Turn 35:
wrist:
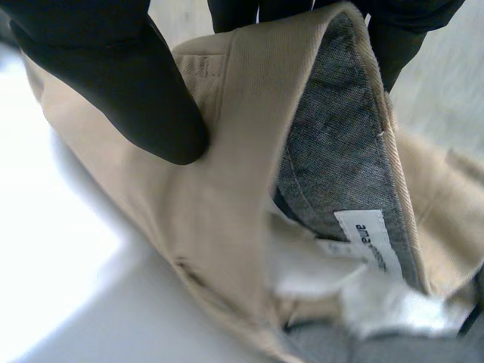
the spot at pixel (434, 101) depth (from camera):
485 millimetres
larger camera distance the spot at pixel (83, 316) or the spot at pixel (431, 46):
The spot at pixel (431, 46)
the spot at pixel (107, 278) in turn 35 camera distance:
129 millimetres
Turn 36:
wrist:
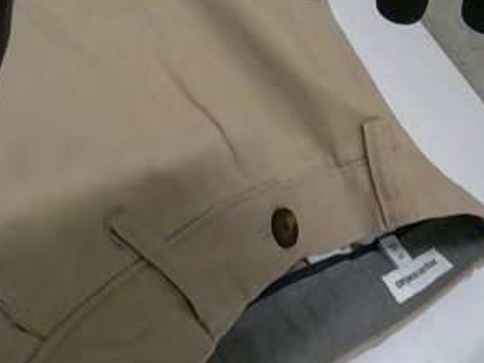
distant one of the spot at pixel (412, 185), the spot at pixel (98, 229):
The spot at pixel (412, 185)
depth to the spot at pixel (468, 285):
399 millimetres
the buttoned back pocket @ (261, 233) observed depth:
273 millimetres
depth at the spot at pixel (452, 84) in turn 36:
641 millimetres
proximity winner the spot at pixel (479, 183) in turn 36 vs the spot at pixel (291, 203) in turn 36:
The spot at pixel (291, 203) in turn 36
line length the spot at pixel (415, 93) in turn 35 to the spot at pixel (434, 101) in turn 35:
31 millimetres
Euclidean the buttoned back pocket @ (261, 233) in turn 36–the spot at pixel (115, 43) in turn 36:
100 millimetres
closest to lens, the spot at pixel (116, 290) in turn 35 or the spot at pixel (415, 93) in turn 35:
The spot at pixel (116, 290) in turn 35
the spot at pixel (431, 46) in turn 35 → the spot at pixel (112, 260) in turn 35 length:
547 millimetres
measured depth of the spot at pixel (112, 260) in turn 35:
136 millimetres
